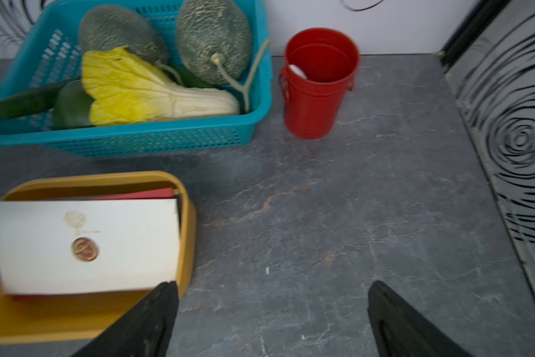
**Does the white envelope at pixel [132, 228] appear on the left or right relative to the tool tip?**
I'm going with left.

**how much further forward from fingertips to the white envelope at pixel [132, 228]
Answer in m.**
0.125 m forward.

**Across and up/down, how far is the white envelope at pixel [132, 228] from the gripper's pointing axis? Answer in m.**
The in-plane displacement from the gripper axis to the white envelope at pixel [132, 228] amounts to 0.169 m to the left and 0.070 m down.

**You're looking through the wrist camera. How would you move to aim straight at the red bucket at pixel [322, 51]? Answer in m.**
Move 0.072 m to the right and 0.112 m up.

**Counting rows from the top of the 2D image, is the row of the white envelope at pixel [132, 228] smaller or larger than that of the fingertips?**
The row number is smaller for the white envelope at pixel [132, 228].

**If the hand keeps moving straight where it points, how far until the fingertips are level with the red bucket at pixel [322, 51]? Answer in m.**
Around 0.279 m forward.

